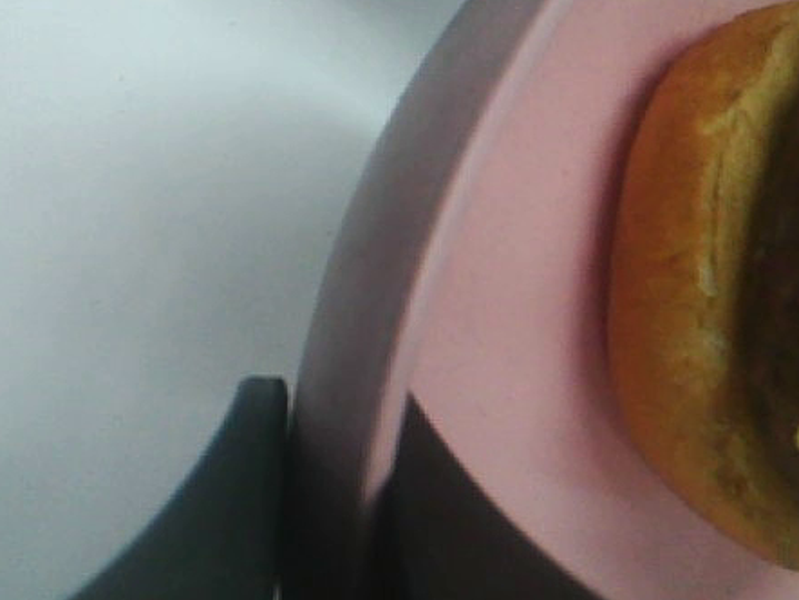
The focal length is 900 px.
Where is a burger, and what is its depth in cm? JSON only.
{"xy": [749, 317], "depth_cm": 13.5}
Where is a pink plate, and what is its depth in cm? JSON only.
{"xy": [463, 293], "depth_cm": 13.2}
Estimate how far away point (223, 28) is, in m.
0.279
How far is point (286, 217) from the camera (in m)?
0.301
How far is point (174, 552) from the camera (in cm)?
7.6
